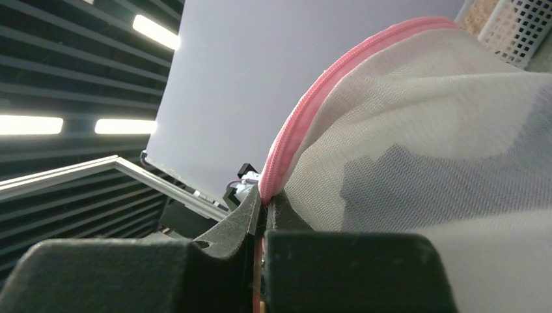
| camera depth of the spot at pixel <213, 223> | 107 centimetres. |
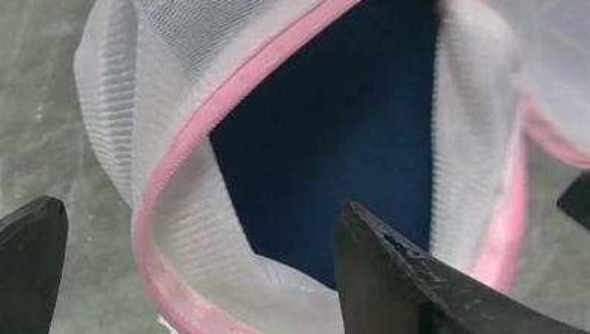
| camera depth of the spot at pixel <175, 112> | 16 centimetres. |
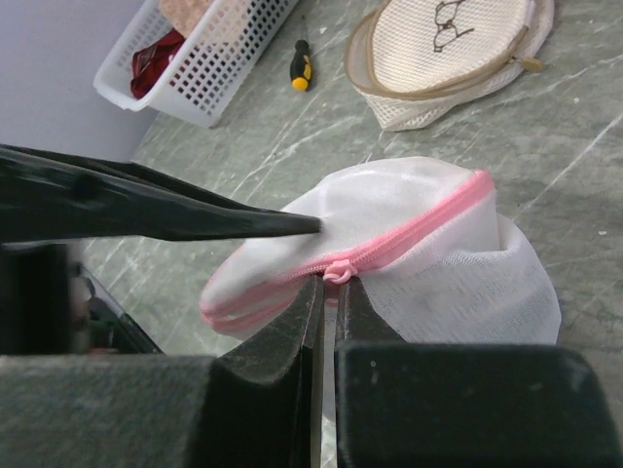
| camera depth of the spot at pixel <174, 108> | 56 centimetres. |
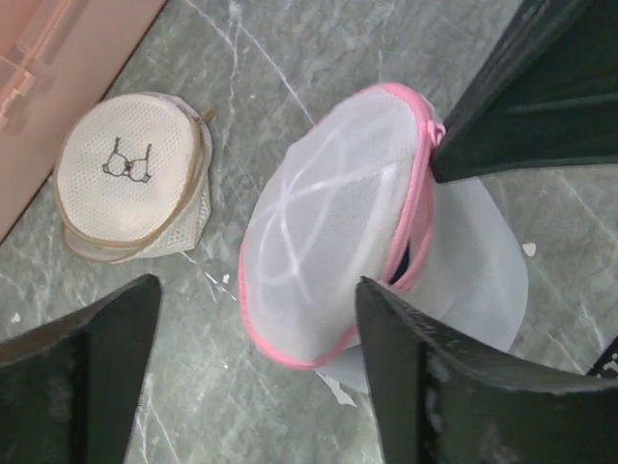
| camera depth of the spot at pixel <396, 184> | 17 centimetres. |
